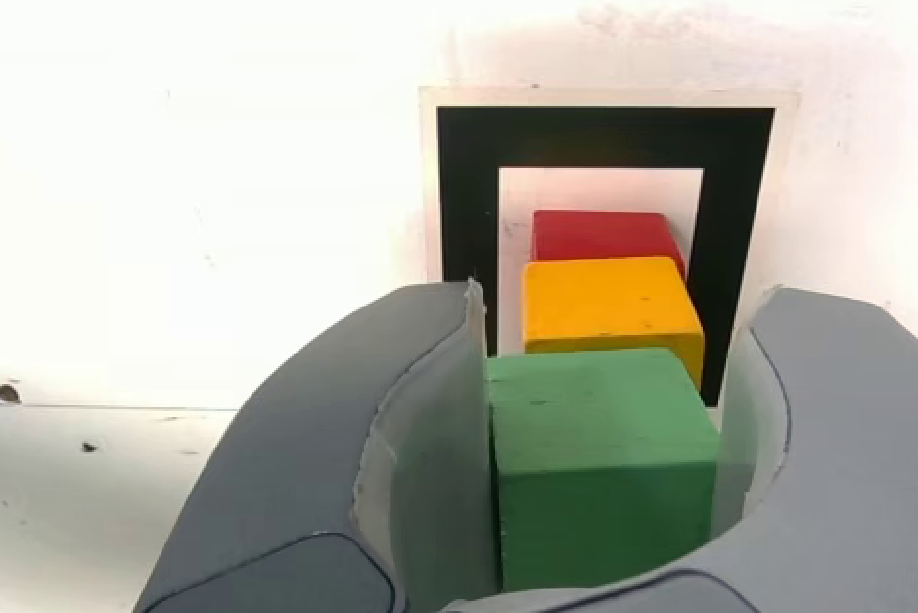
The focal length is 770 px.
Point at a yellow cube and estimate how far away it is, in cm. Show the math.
Pixel: (611, 300)
Endpoints: (523, 321), (697, 321)
Span in the image = 697 - 523 = 174 px
Physical span ≈ 3.9 cm
Distance from the camera = focal length * physical span / span in the image = 770 * 3.9 / 174 = 17.3 cm
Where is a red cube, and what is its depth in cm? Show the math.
Pixel: (564, 235)
Endpoints: (532, 230), (676, 245)
Span in the image = sqrt((676 - 532)^2 + (245 - 230)^2) = 145 px
Physical span ≈ 4.2 cm
Distance from the camera = focal length * physical span / span in the image = 770 * 4.2 / 145 = 22.3 cm
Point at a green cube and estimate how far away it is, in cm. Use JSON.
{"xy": [603, 435], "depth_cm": 12.8}
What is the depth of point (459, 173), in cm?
23.1
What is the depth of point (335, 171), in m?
0.232
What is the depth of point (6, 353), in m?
0.272
